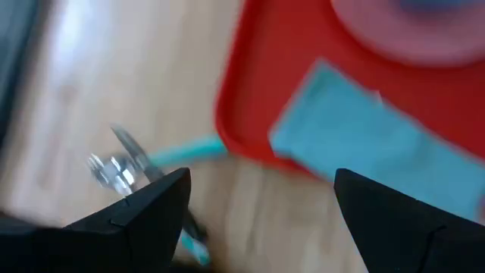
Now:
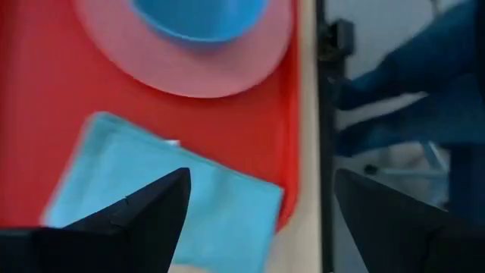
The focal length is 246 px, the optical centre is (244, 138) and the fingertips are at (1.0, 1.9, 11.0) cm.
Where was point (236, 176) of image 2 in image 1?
[439, 146]
